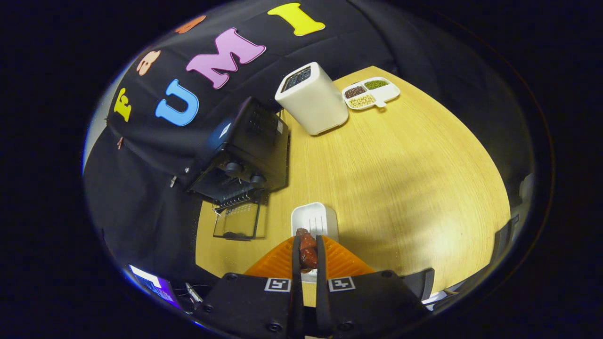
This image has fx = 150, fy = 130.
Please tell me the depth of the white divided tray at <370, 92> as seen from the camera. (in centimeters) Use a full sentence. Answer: The camera is 33.7 cm from the white divided tray at <370, 92>.
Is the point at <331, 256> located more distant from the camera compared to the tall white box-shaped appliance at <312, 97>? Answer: No.
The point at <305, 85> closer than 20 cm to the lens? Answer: No.
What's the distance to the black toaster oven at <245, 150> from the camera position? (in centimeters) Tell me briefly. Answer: 28.8 cm from the camera.
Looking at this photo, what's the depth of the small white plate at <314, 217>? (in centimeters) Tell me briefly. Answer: Around 27.0 cm.
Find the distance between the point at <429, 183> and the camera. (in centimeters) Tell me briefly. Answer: 18.9 cm, roughly.
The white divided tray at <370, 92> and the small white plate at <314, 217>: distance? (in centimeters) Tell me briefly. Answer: Straight line: 38.7 cm.
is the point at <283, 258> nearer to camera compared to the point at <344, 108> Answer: Yes.
